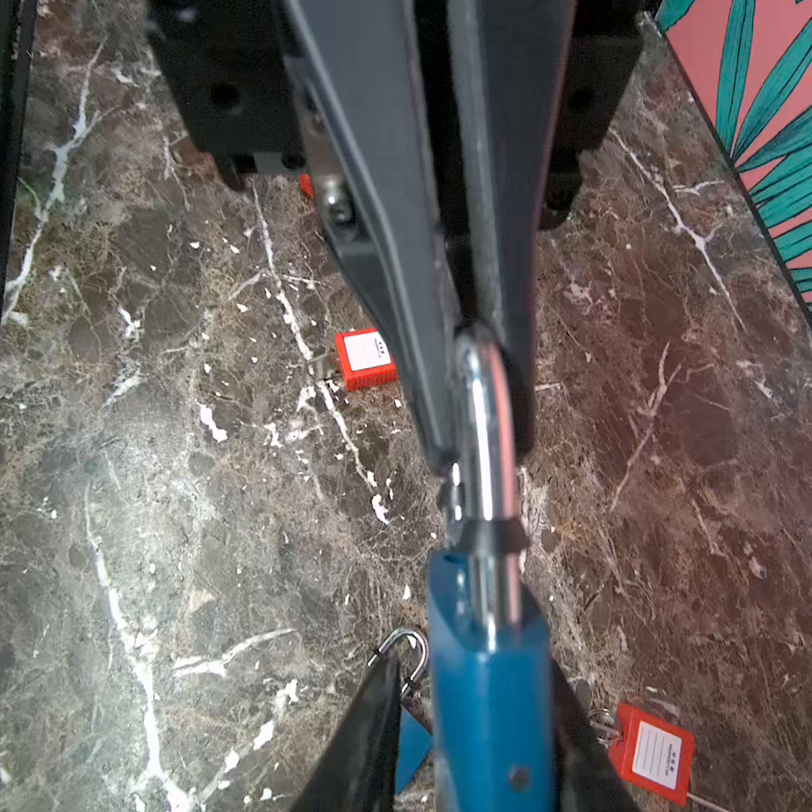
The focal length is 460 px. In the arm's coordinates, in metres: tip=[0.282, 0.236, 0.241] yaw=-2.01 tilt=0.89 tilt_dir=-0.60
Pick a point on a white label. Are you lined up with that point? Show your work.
White label: at (656, 762)
Going straight down, the gripper lands at: (454, 679)
Offset right in the picture: about 0.171 m
Offset up in the picture: about -0.063 m
Picture right, in the arm's axes = (cos(yaw), sin(yaw)) = (cos(-2.01), sin(-2.01)) = (-0.425, -0.905)
Picture up, in the arm's axes = (-sin(yaw), cos(yaw)) = (0.905, -0.425)
Move = offset right * picture right + offset up * picture up = 0.171 * (-0.425, -0.905) + (-0.063) * (0.905, -0.425) = (-0.130, -0.128) m
New position = tip + move = (0.282, 0.236) + (-0.130, -0.128) = (0.152, 0.108) m
Length of the move = sqrt((-0.130)^2 + (-0.128)^2) = 0.182 m
Lined up (within 0.02 m)? 0.182 >= 0.02, so no
